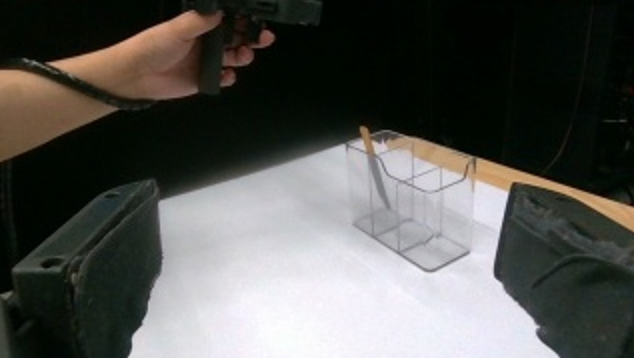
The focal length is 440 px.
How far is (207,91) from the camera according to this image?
445mm

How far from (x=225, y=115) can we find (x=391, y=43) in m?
0.701

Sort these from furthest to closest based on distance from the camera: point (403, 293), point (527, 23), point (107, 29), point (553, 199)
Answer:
point (527, 23) > point (107, 29) > point (403, 293) > point (553, 199)

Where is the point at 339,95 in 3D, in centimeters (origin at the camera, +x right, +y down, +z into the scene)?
(7.4, -29.4, 153.9)

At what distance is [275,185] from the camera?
2.112ft

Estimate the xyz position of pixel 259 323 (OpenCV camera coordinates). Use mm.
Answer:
(-51, 126, 377)

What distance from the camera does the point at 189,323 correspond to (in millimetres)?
384

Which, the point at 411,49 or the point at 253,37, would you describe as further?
the point at 411,49

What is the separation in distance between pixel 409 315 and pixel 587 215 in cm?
30.9

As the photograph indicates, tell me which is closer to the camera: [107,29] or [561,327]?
[561,327]

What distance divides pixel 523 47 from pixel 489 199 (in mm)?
1108

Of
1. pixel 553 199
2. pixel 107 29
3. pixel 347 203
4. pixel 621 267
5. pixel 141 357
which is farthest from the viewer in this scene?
pixel 107 29

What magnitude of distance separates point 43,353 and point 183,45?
39.5 centimetres

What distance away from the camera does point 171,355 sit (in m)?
0.351

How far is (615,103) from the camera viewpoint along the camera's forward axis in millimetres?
1598

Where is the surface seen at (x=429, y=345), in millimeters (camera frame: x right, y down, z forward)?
(85, 128, 338)

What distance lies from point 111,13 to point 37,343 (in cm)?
114.0

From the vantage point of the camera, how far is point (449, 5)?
1.569 meters

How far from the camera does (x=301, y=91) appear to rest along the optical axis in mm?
1438

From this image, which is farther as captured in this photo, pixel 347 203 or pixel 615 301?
pixel 347 203

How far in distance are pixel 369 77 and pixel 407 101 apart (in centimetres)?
23.3

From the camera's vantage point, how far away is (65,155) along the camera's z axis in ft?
3.512

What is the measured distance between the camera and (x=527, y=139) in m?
1.582
